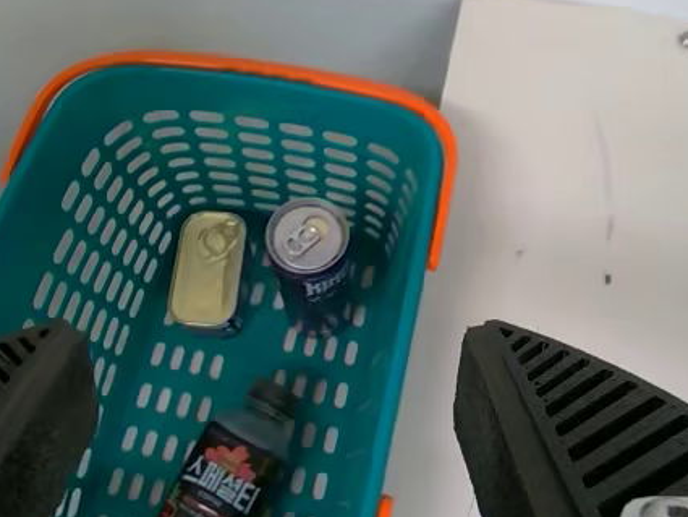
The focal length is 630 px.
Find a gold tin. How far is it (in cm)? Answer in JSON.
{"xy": [211, 250], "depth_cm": 52.6}
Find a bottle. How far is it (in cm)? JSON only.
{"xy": [211, 511], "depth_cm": 43.5}
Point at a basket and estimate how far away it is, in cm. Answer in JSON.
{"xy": [135, 141], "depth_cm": 48.2}
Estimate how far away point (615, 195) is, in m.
0.426
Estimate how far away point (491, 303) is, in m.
0.403
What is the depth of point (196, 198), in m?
0.560
